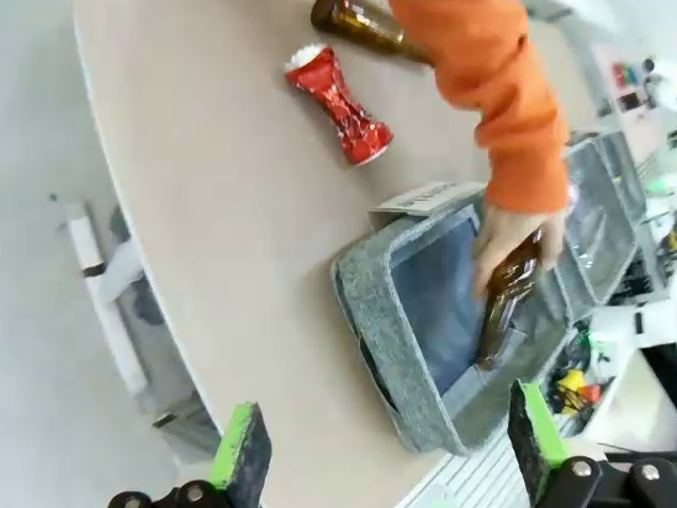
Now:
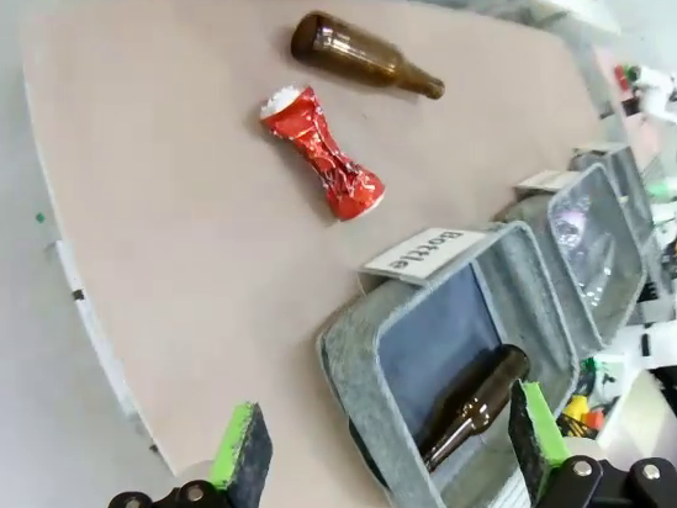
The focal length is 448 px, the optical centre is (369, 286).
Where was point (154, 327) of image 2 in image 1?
[187, 239]
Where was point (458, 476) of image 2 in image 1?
[461, 414]
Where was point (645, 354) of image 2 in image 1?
[639, 332]
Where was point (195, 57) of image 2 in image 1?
[228, 18]
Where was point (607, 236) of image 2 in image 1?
[599, 209]
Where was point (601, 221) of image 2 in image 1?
[593, 195]
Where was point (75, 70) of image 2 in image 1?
[125, 20]
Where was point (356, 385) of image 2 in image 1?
[368, 300]
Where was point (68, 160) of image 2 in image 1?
[117, 92]
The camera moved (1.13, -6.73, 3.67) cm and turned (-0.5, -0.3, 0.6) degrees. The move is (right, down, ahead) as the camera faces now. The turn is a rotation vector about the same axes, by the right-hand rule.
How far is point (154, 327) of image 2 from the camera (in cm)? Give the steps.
In image 1: (187, 239)
Lens distortion: too large to triangulate
Depth by eye ≈ 29.3 cm
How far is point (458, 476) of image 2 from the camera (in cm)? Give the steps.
In image 1: (461, 414)
Lens distortion: too large to triangulate
Depth by eye ≈ 45.2 cm
